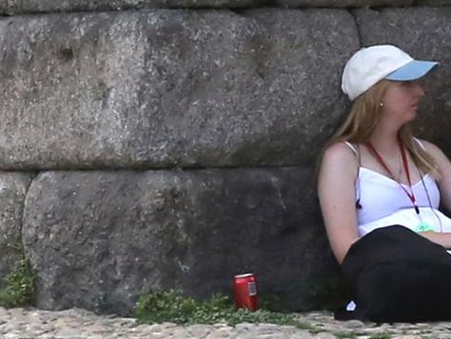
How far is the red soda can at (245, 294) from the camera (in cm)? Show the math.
Endpoints: (243, 273), (248, 310)
Actual span ≈ 11.8 cm
Span in the image = √((248 − 243)² + (310 − 273)²) = 37 px
Focal length ≈ 4970 px
Depth = focal length × actual span ÷ span in the image = 4970 × 11.8 ÷ 37 = 1585.0 cm
